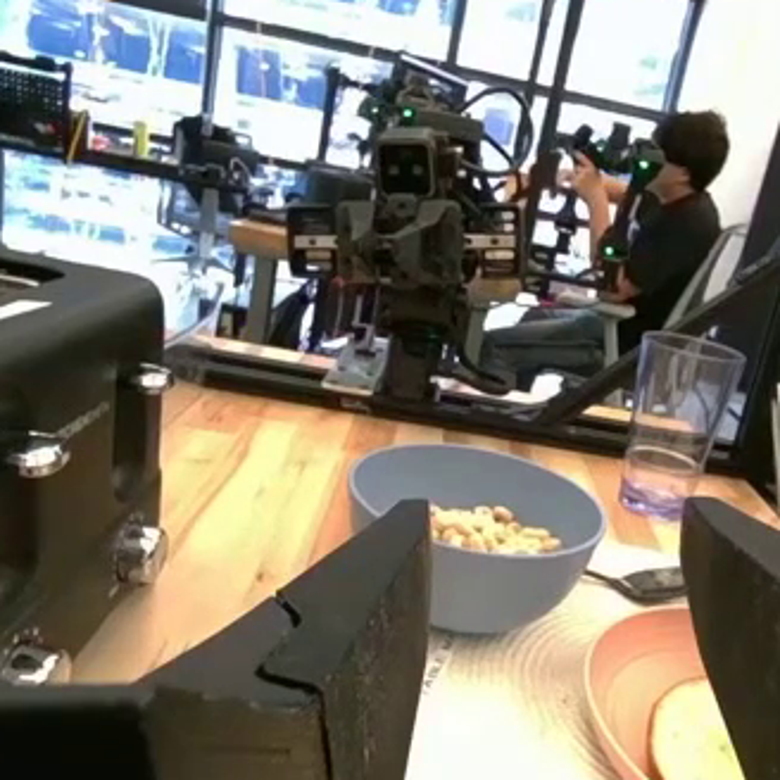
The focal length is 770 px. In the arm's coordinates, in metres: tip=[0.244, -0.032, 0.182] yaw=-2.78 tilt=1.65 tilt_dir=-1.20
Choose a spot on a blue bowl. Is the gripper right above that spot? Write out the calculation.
Blue bowl: pixel (498, 593)
Where the gripper would land: below the image
Error right in the image ≈ 0.026 m
Error up in the image ≈ 0.255 m
Image right, in the arm's axes = (cos(yaw), sin(yaw)) = (cos(-2.78), sin(-2.78)) = (-0.935, -0.354)
Image up, in the arm's axes = (-sin(yaw), cos(yaw)) = (0.354, -0.935)
Move = error right × image right + error up × image up = 0.026 × (-0.935, -0.354) + 0.255 × (0.354, -0.935) = (0.066, -0.248) m
New position = tip + move = (0.244, -0.032) + (0.066, -0.248) = (0.310, -0.280) m
Distance to move = √(0.066² + (-0.248)²) = 0.257 m
Lined up (within 0.02 m)? 0.257 ≥ 0.02, so no
